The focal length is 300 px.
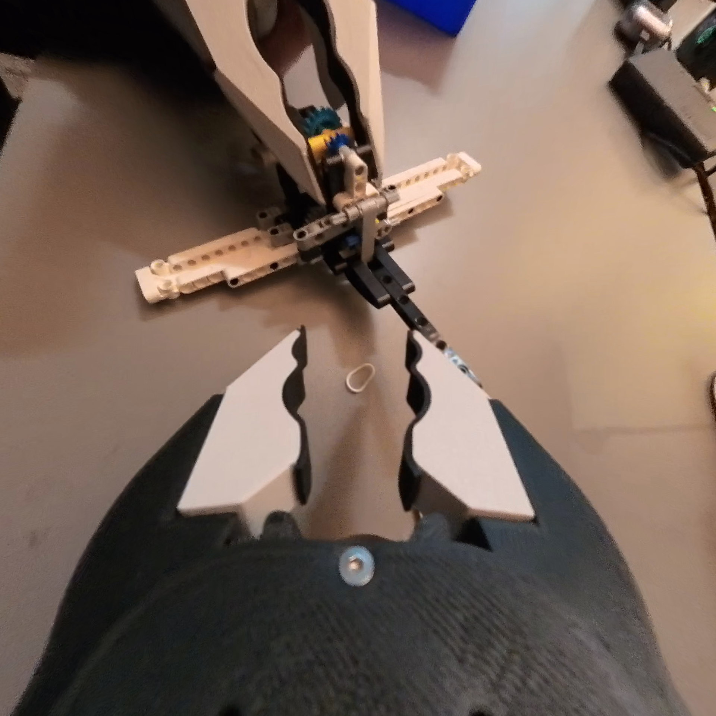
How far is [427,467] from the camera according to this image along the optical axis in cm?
7.1

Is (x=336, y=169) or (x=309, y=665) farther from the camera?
(x=336, y=169)

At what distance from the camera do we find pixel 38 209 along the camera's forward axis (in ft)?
0.544

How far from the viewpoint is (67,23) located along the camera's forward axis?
18.8 cm

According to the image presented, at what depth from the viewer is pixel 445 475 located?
6.8cm

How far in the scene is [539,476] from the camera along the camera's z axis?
0.069 m

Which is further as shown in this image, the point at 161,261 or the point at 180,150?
the point at 180,150

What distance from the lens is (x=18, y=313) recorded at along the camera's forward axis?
0.153 metres

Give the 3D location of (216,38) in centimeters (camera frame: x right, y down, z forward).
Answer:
(-5.6, -12.7, 12.0)

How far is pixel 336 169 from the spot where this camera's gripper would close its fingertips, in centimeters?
7.5

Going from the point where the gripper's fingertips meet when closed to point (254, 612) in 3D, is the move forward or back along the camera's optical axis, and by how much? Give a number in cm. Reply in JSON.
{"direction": "back", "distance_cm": 10.8}

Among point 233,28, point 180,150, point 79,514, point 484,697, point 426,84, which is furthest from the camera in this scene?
point 426,84

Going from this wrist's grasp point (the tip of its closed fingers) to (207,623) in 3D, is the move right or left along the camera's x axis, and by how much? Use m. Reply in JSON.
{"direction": "left", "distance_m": 0.022}

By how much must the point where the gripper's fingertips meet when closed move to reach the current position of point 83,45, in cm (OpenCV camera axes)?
(-17.7, -18.7, 4.1)

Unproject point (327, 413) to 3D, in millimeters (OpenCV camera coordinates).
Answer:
(-18, 33, 178)

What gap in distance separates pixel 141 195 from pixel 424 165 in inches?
7.21

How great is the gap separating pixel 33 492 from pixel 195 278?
0.125 m

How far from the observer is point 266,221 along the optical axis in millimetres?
175

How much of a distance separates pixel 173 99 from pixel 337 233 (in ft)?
0.528

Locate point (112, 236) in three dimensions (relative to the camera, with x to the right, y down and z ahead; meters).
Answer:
(-0.141, -0.069, 0.172)

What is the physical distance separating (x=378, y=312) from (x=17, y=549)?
0.211m

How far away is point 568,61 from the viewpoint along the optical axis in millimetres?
320

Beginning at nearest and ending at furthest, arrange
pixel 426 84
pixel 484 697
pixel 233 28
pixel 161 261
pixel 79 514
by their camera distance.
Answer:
1. pixel 484 697
2. pixel 233 28
3. pixel 79 514
4. pixel 161 261
5. pixel 426 84

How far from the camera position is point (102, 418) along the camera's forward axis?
0.495 ft

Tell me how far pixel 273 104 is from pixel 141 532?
0.159 metres

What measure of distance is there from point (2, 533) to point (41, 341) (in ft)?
0.288
